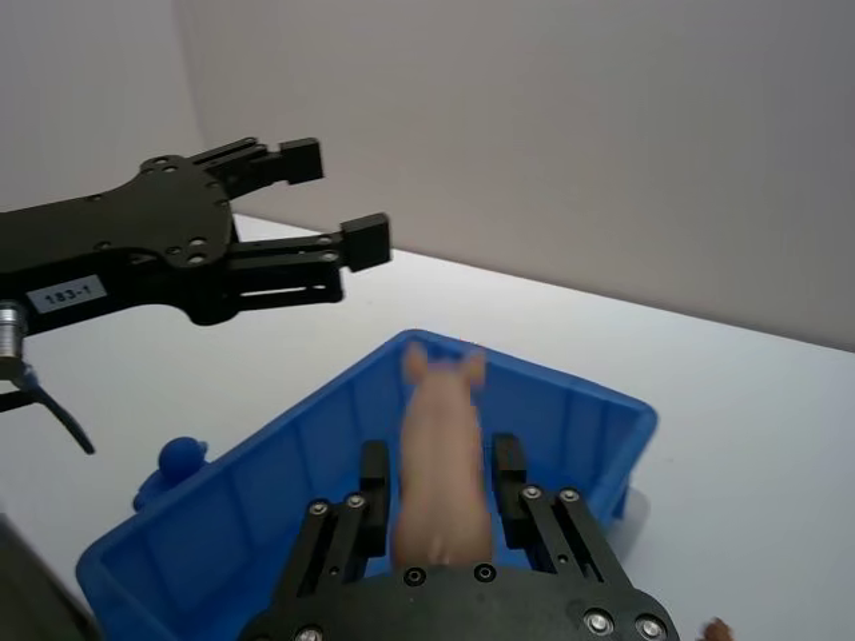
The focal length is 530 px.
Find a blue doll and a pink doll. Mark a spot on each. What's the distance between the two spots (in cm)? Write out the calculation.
Blue doll: at (181, 458), depth: about 32.4 cm
Pink doll: at (441, 428), depth: about 15.2 cm
Offset across the image: about 16.5 cm
Depth offset = 32.4 - 15.2 = 17.2 cm
Distance = sqrt(offset across the image^2 + depth offset^2) = sqrt(16.5^2 + 17.2^2) = 23.8 cm
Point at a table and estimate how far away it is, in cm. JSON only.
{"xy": [748, 402], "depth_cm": 40.1}
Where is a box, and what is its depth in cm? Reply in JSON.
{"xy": [588, 415], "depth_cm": 31.4}
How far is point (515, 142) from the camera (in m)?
0.561
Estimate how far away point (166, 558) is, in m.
0.249
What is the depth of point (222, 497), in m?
0.270
